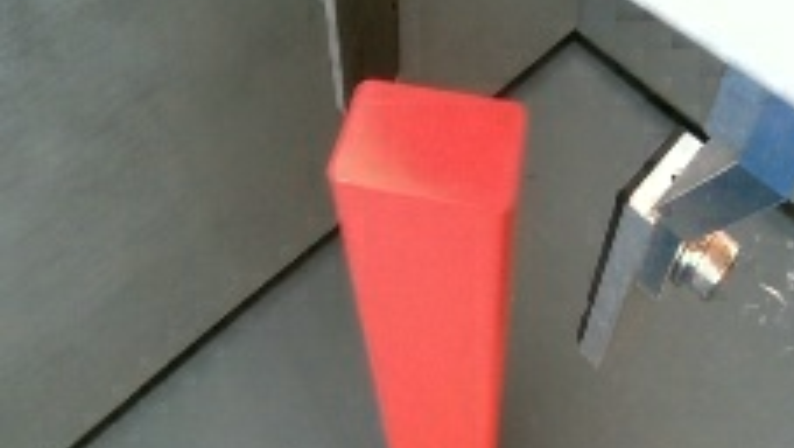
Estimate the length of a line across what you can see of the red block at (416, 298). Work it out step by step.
Physical span ≈ 4.0 cm
Endpoints: (354, 293), (507, 306)
Apparent span = √((507 - 354)² + (306 - 293)²) = 154 px
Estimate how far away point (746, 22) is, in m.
0.065
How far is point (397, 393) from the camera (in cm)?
17.9
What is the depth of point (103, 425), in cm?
26.4
